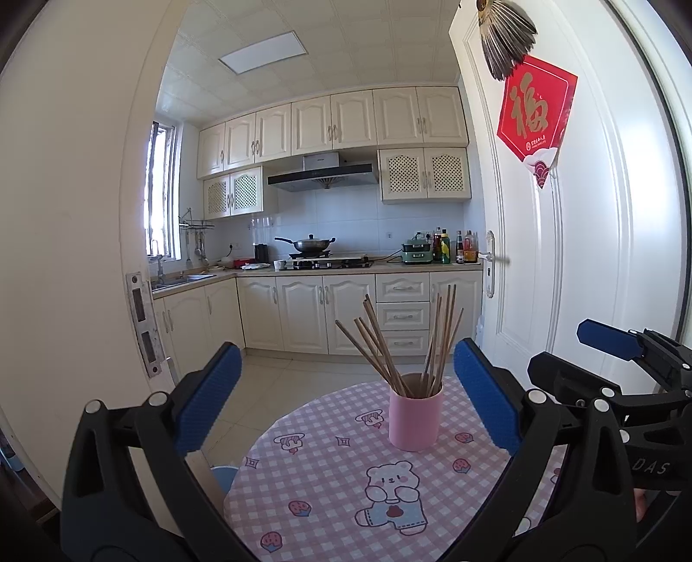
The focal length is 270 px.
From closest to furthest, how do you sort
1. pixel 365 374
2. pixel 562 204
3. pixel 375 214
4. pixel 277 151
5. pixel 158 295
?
pixel 562 204
pixel 158 295
pixel 365 374
pixel 277 151
pixel 375 214

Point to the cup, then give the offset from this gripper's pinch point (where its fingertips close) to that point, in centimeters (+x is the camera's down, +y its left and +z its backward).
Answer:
(415, 420), offset (18.4, -9.6, -19.5)

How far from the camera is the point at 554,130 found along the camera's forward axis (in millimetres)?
434

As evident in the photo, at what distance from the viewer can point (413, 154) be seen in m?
2.048

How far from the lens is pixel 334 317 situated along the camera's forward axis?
2.071 meters

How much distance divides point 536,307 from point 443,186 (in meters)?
1.644

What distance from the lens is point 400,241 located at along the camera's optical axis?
2436mm

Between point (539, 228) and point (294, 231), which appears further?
point (294, 231)

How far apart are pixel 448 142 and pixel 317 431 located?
7.046 ft

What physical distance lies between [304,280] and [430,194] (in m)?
1.232

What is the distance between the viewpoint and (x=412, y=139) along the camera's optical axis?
193.7 centimetres

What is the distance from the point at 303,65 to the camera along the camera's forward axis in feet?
5.089

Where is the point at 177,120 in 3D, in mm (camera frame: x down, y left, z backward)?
(-1474, 1728, -1995)

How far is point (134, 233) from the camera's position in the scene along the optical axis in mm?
258

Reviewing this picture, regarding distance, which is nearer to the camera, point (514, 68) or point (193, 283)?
point (514, 68)

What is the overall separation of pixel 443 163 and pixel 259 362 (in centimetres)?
230.1

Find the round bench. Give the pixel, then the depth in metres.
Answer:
(329, 489), 0.267 metres

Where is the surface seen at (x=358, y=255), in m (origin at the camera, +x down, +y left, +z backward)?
(-0.102, -0.093, -2.416)

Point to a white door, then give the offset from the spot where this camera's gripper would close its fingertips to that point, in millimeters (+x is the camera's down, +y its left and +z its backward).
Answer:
[558, 242], offset (-93, -516, -375)

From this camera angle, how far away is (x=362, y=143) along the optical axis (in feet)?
6.613
